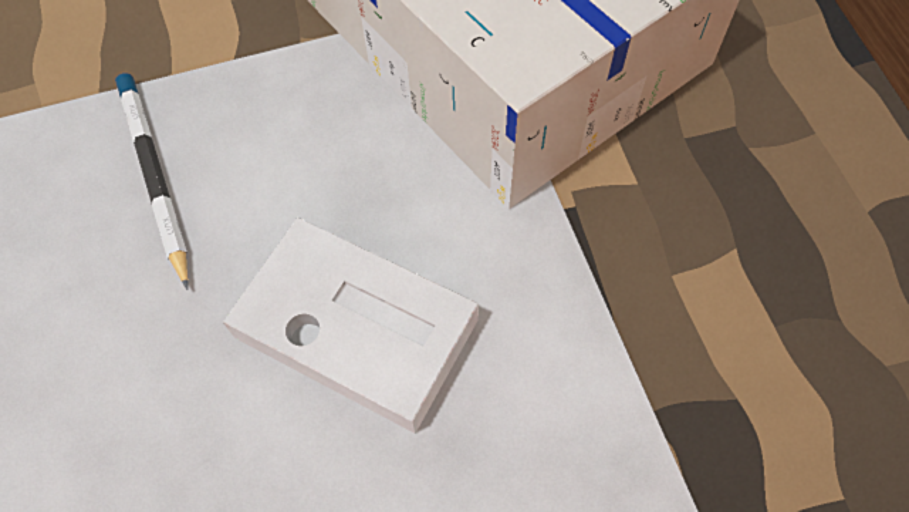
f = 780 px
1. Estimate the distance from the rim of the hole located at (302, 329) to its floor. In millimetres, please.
11
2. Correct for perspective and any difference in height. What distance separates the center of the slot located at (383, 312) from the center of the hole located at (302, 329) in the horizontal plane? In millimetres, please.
33
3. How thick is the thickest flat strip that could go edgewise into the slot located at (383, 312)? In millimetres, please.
10
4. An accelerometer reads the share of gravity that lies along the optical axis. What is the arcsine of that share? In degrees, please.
63
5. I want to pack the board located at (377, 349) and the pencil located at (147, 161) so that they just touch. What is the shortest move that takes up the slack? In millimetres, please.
28
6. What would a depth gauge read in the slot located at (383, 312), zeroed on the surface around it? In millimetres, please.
3
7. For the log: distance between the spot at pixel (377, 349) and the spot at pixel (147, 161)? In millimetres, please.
148
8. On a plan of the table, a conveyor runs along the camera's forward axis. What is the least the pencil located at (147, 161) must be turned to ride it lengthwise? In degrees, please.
22
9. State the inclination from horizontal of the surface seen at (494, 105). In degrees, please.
90
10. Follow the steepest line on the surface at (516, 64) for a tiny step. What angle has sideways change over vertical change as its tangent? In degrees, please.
90
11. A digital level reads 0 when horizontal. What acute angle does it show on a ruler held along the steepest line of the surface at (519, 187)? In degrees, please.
90
